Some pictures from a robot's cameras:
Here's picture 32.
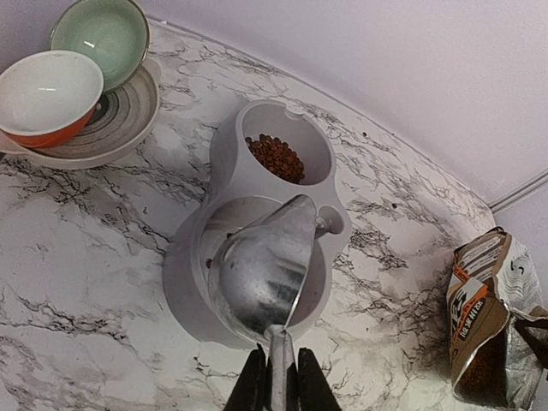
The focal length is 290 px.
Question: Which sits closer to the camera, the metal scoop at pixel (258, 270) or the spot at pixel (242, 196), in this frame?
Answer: The metal scoop at pixel (258, 270)

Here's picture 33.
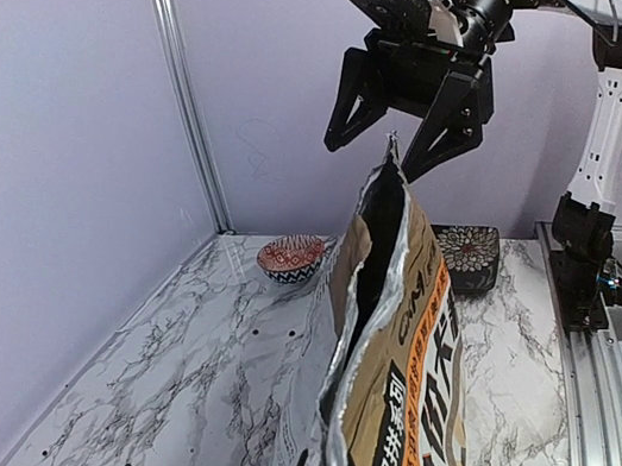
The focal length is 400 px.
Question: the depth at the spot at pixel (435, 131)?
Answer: Approx. 24.6 cm

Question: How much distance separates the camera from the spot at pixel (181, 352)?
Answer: Approx. 58.7 cm

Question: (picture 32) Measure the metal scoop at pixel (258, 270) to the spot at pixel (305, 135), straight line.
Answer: Approx. 29.7 cm

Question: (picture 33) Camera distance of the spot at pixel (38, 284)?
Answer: Approx. 54.7 cm

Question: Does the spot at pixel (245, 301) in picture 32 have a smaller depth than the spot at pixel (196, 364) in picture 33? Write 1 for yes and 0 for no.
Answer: 1

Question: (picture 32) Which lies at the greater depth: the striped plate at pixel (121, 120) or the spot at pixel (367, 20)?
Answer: The spot at pixel (367, 20)

